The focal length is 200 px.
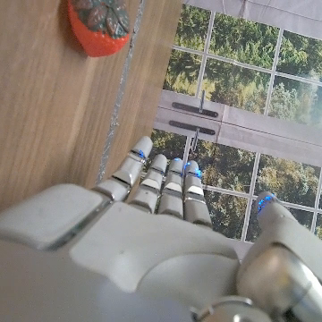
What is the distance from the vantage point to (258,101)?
0.515m

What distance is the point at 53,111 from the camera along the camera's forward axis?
0.174 metres

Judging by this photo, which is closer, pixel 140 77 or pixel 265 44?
pixel 140 77

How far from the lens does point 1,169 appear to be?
14.3cm

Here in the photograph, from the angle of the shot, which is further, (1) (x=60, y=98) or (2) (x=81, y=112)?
(2) (x=81, y=112)

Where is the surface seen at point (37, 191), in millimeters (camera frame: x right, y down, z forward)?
(-91, 22, 179)

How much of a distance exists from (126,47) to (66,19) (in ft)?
0.390

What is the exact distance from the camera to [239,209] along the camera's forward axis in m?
0.511

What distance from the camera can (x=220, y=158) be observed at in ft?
1.709

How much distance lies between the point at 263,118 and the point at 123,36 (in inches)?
18.28

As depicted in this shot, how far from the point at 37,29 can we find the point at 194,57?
1.541 feet

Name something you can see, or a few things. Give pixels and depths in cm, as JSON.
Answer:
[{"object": "red strawberry-like toy", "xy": [98, 25], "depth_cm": 15.4}]

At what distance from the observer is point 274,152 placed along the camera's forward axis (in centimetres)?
50.4

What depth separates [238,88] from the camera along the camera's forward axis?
52.4cm

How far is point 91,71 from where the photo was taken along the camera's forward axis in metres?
0.211

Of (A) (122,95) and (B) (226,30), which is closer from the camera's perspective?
(A) (122,95)

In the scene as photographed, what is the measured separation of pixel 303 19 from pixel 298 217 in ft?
1.705

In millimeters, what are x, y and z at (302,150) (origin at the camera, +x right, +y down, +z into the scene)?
(398, -30, 493)
